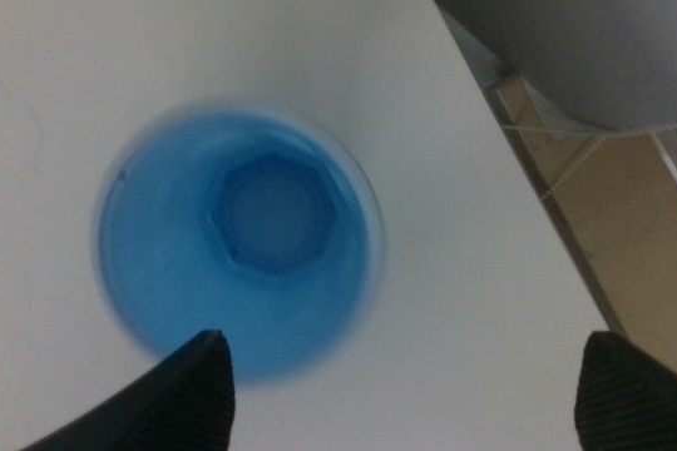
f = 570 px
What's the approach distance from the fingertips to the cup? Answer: 96 mm
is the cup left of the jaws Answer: yep
